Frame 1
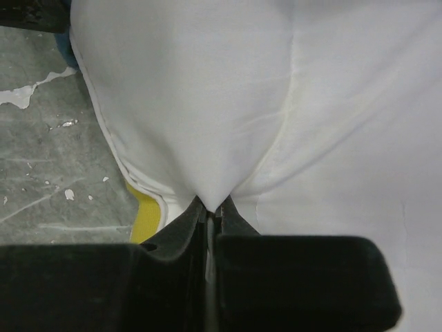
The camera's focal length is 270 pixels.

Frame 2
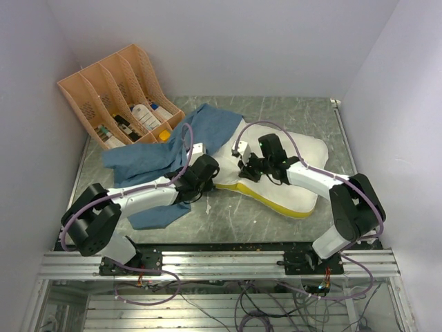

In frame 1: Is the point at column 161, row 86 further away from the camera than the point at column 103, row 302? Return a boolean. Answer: True
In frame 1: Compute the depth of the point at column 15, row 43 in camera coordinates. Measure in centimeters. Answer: 19.7 cm
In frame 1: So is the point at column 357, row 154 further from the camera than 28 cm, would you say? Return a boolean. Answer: False
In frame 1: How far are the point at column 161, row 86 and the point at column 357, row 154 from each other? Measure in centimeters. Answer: 13.5 cm
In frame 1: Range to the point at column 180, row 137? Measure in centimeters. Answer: 12.2 cm
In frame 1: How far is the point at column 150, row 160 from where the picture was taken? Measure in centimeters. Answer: 13.7 cm
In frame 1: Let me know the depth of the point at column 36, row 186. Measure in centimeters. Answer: 19.9 cm
